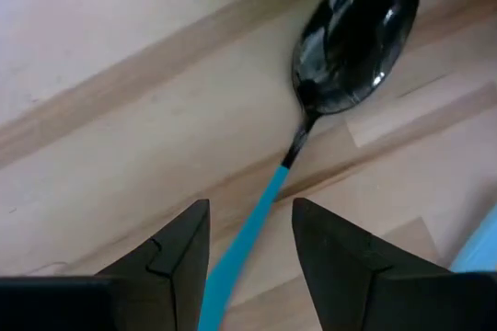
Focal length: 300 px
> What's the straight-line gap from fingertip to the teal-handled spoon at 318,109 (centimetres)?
The gap from the gripper tips to the teal-handled spoon at 318,109 is around 6.7 centimetres.
